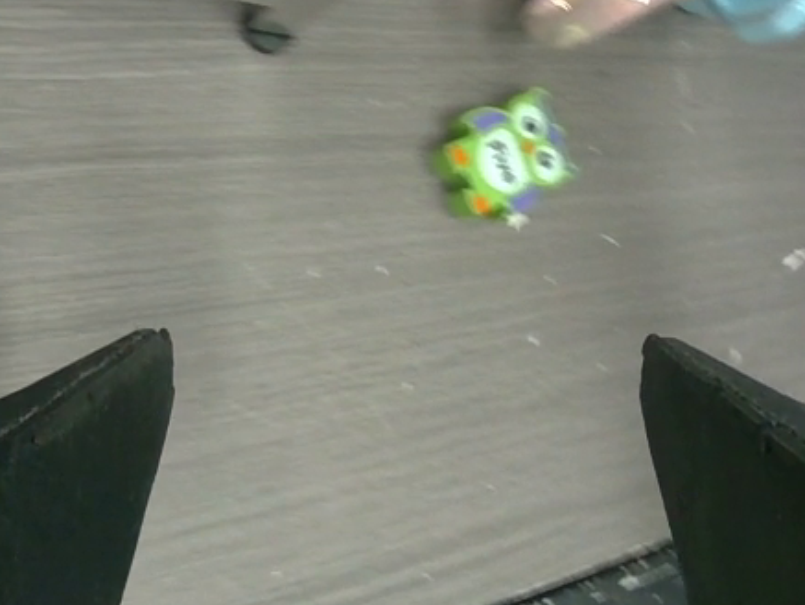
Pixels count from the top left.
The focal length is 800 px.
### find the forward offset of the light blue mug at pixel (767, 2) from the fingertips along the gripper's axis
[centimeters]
27.5cm

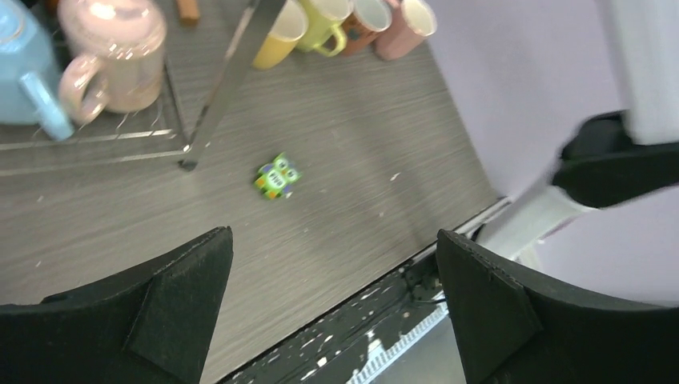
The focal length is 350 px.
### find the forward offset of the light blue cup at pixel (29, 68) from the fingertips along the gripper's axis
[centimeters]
19.5cm

